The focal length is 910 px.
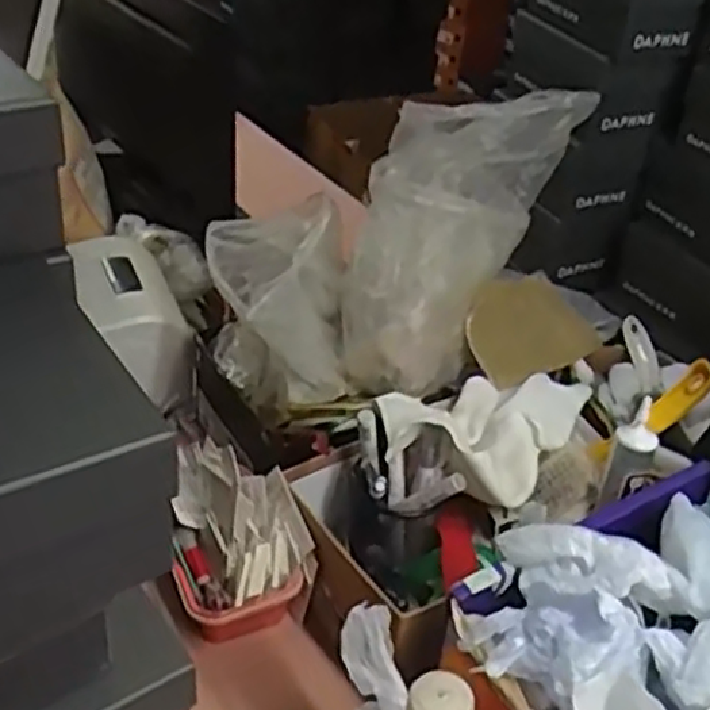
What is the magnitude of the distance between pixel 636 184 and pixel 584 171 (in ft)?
0.214

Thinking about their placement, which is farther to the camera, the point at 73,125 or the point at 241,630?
the point at 73,125

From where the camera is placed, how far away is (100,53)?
1104 mm

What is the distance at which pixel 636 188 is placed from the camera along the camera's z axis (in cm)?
106.1

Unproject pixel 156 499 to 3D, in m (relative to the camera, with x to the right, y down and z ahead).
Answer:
(-0.092, 0.067, 0.425)

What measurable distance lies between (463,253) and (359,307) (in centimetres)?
11.4

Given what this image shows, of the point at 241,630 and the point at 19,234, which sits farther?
the point at 241,630

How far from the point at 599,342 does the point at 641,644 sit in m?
0.461

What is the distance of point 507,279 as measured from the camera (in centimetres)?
97.3

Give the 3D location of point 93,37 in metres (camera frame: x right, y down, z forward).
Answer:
(-0.305, -0.372, 1.077)

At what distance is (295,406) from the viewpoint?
2.939 ft

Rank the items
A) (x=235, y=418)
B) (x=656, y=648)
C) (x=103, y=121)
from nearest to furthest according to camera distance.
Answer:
(x=656, y=648), (x=235, y=418), (x=103, y=121)

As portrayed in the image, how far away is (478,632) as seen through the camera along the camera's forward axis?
628 millimetres

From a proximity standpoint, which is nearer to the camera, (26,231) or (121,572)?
(121,572)

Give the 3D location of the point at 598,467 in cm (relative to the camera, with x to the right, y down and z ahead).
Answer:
(22.7, 10.5, 84.3)

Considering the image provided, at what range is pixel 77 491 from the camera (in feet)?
1.315

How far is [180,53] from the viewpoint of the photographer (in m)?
1.092

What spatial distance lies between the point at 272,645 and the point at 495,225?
1.486 ft

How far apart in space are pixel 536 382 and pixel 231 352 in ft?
0.998

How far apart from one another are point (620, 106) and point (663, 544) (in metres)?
0.512

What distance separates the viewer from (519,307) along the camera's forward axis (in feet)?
3.224

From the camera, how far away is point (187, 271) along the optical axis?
1.147 m

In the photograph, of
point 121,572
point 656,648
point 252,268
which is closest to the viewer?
point 121,572
